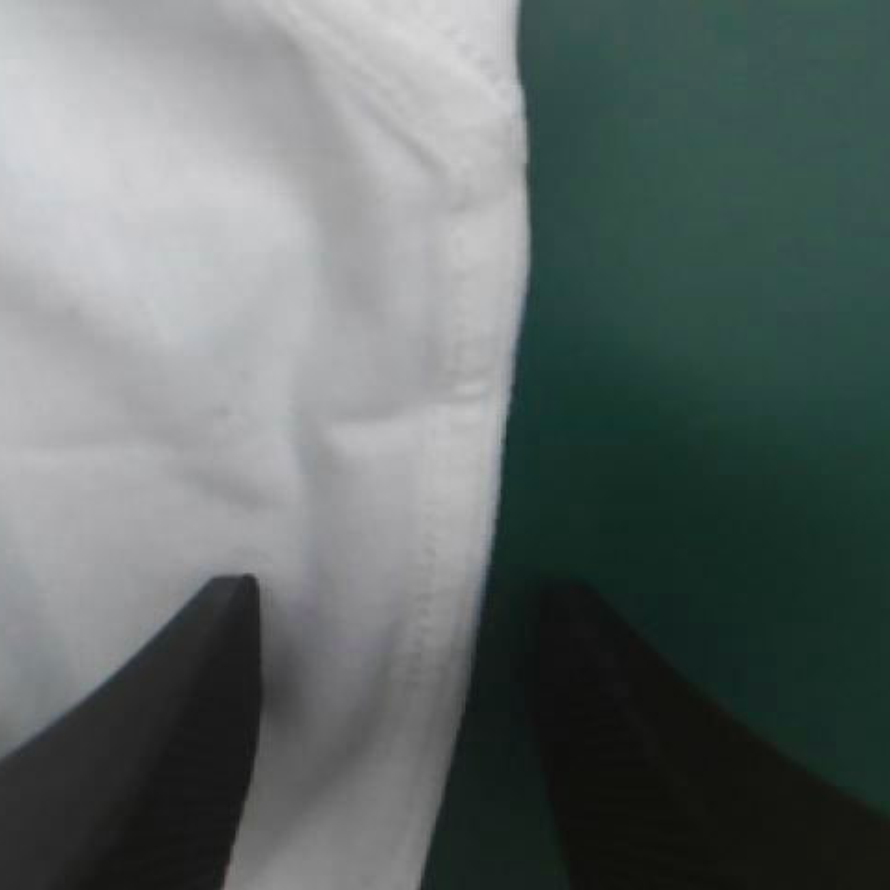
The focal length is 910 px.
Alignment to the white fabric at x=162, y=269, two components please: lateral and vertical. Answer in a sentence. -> You point straight at the white fabric at x=162, y=269 after moving 0.028 m left and 0.049 m up.
